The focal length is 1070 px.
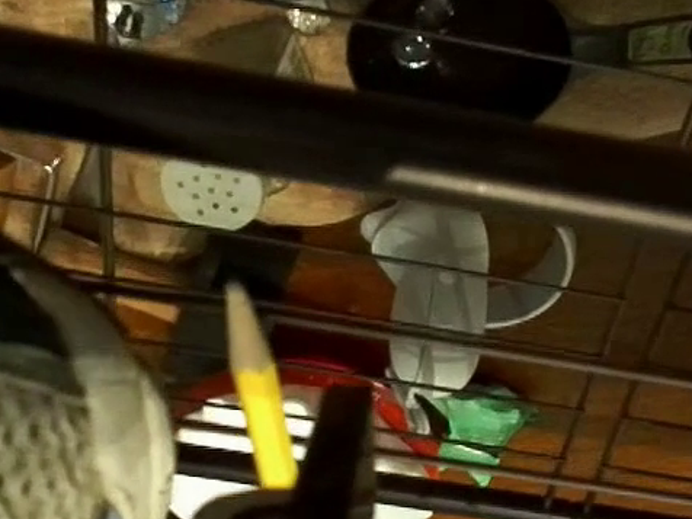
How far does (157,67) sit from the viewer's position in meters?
0.153

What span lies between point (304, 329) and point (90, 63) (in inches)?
16.55

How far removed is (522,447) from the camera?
0.633 m

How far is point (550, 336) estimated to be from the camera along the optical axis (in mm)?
583

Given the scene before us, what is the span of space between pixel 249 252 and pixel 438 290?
124mm

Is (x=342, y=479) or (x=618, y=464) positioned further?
(x=618, y=464)

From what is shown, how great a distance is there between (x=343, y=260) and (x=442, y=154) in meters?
0.407

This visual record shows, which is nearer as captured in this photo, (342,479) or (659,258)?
(342,479)

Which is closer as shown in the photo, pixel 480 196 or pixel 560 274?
pixel 480 196

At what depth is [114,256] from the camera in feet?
1.738

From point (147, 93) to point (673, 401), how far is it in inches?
20.74

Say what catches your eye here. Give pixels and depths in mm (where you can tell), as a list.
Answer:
- pencil (262,422)
- top rack (681,217): 152 mm

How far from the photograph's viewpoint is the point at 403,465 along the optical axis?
0.563 m

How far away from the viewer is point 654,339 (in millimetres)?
560

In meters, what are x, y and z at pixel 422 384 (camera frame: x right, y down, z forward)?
(0.031, 0.051, 0.430)

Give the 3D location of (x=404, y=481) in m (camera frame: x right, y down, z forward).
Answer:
(0.027, 0.100, 0.473)

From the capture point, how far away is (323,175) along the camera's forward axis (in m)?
0.155

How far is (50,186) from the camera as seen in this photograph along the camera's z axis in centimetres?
53.9
